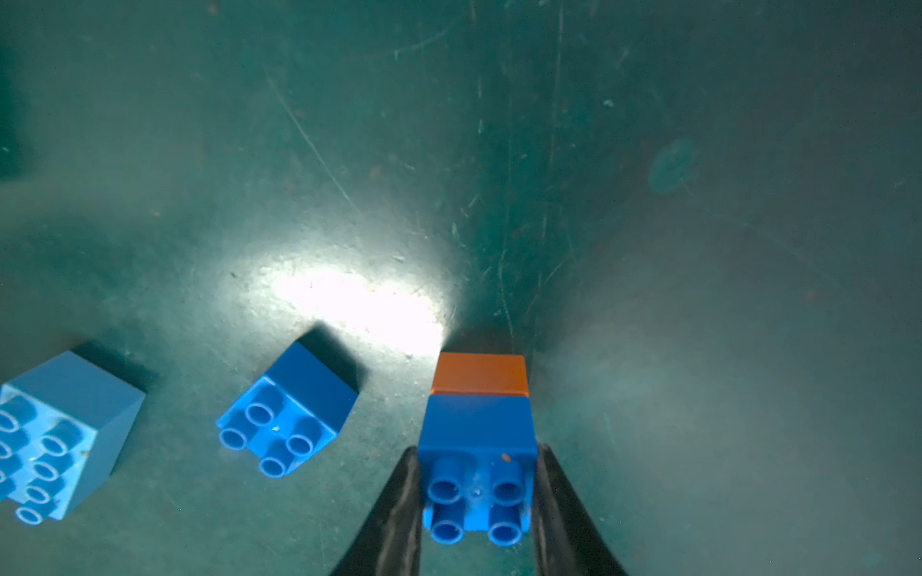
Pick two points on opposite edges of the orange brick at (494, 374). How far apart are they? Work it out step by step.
Actual size ~ 3.1 cm
Opposite edges: (435, 373), (526, 375)
Apparent size = sqrt((526 - 435)**2 + (375 - 373)**2) = 91 px
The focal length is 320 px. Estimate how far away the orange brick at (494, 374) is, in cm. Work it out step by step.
Depth = focal length * actual size / apparent size = 320 * 3.1 / 91 = 10.9 cm
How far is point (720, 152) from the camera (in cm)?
9.4
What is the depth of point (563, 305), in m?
0.113
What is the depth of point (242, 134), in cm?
9.9
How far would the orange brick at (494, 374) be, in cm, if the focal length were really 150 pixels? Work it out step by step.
Depth = focal length * actual size / apparent size = 150 * 3.1 / 91 = 5.1 cm
